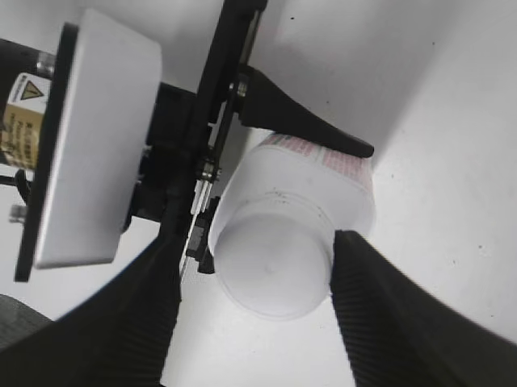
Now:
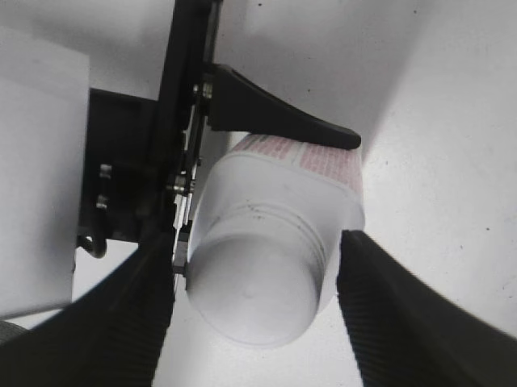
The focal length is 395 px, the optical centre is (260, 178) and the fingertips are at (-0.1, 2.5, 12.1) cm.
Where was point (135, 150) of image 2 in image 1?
[172, 135]
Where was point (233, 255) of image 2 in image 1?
[259, 233]
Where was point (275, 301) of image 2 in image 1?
[292, 278]
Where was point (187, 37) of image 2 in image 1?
[229, 38]
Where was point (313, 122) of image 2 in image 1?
[332, 129]
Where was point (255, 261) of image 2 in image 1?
[279, 240]
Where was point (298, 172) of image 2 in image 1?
[321, 169]
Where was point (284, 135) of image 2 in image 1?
[305, 138]
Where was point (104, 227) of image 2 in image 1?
[134, 203]
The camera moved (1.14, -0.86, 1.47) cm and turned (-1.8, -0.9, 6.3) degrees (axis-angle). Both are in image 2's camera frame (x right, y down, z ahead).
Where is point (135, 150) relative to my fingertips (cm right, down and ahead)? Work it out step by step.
Same point in image 1: (172, 135)
Lens distortion: small
Corrected for the turn = (172, 135) rotated by (1.8, 0.9, -6.3) degrees = (173, 132)
Shift in x = 173 - 135 = 38 px
Pixels from centre = 173 - 260 = -87 px
Depth = (focal length * move right - pixels from centre * move ahead) / shift = (395 * 1.14 - (-87) * 1.47) / 38 = (450.3 - (-127.89)) / 38 = 578.19 / 38 = 15.2 cm
Right of the camera = (x - centre x) * depth / focal length = (135 - 260) * 15.2 / 395 = -4.8 cm
Down from the camera = (y - centre y) * depth / focal length = (150 - 178) * 15.2 / 395 = -1.1 cm
From the fingertips = (right, down, depth) - fingertips = (-4.8, -1.1, 15.2) - (-0.1, 2.5, 12.1) = (-4.7, -3.6, 3.1) cm
Would closing now pinch that exact spot? no
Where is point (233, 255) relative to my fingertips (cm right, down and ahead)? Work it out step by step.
Same point in image 1: (259, 233)
Lens distortion: small
Corrected for the turn = (259, 233) rotated by (1.8, 0.9, -6.3) degrees = (271, 220)
Shift in x = 271 - 233 = 38 px
Pixels from centre = 271 - 260 = 11 px
Depth = (focal length * move right - pixels from centre * move ahead) / shift = (395 * 1.14 - 11 * 1.47) / 38 = (450.3 - 16.17) / 38 = 434.13 / 38 = 11.4 cm
Right of the camera = (x - centre x) * depth / focal length = (233 - 260) * 11.4 / 395 = -0.8 cm
Down from the camera = (y - centre y) * depth / focal length = (255 - 178) * 11.4 / 395 = 2.2 cm
From the fingertips = (right, down, depth) - fingertips = (-0.8, 2.2, 11.4) - (-0.1, 2.5, 12.1) = (-0.7, -0.3, -0.7) cm
Would closing now pinch that exact spot? yes
